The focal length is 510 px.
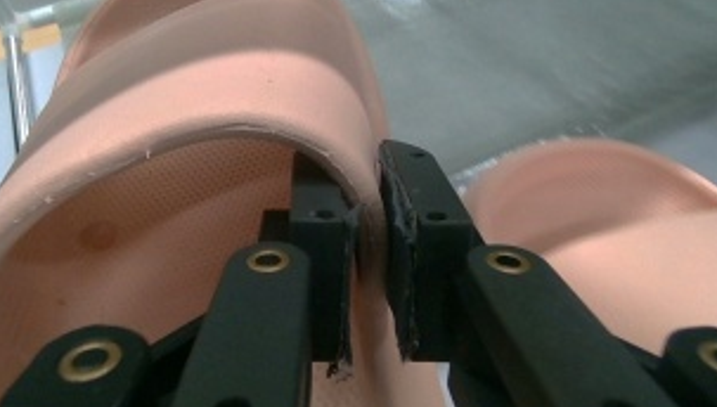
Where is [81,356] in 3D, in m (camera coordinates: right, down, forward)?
(-0.033, 0.018, 0.058)

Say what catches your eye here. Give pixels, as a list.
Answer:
- pink slide sandal (192, 86)

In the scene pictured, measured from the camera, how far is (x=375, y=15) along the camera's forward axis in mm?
311

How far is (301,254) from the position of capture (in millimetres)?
75

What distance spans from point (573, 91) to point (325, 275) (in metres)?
0.229

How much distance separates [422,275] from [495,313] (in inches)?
0.71

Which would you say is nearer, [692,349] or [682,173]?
[692,349]

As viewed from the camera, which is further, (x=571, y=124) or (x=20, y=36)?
(x=20, y=36)

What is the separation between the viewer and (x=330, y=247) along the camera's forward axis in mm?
79

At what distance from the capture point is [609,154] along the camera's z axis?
0.624 feet

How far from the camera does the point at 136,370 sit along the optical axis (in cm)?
5.6

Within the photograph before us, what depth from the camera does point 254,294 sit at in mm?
67

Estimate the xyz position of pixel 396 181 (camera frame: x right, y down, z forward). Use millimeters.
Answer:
(7, -4, 94)

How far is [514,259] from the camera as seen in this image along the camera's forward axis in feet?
0.250

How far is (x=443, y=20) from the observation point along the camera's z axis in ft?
1.002

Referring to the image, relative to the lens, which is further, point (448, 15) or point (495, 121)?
point (448, 15)

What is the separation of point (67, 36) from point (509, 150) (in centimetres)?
27.0

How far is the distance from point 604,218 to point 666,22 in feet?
0.570
